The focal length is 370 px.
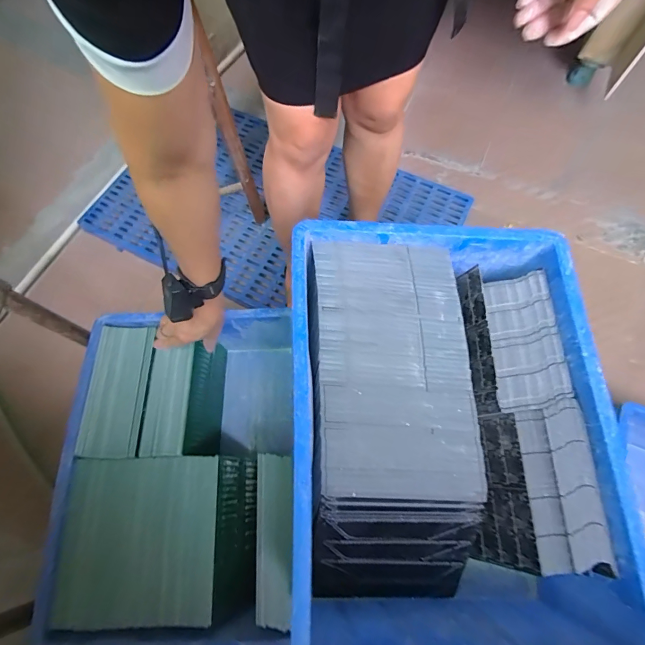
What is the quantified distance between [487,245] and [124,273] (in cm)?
91.6

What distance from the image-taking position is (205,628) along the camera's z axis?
453 mm

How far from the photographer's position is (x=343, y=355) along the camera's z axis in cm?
43.6

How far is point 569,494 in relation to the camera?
1.324 feet

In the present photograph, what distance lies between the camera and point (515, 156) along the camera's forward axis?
127.4cm

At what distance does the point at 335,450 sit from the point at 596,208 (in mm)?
1182

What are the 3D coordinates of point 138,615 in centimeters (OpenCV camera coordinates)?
(-23.9, 38.0, 46.0)

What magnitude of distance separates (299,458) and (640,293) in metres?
1.243

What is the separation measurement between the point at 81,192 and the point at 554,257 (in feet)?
3.954

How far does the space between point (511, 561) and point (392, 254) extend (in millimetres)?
383

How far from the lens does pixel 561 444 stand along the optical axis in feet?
1.383

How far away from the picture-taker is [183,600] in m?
0.470

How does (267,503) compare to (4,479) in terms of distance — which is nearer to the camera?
(267,503)

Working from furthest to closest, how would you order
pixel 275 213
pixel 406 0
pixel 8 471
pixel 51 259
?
pixel 51 259, pixel 8 471, pixel 275 213, pixel 406 0

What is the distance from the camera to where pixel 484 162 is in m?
1.233

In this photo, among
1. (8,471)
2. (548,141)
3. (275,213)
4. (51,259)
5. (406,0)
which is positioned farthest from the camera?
(548,141)

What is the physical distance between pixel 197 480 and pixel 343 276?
1.184ft

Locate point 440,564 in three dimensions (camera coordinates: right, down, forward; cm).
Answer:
(14.2, 29.2, 44.4)

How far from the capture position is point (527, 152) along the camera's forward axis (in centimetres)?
129.1

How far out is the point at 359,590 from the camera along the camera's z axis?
1.493 ft

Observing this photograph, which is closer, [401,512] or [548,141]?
[401,512]

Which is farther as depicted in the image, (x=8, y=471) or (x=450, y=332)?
(x=8, y=471)

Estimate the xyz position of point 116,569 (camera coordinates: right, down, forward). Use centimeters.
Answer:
(-28.2, 33.8, 48.6)
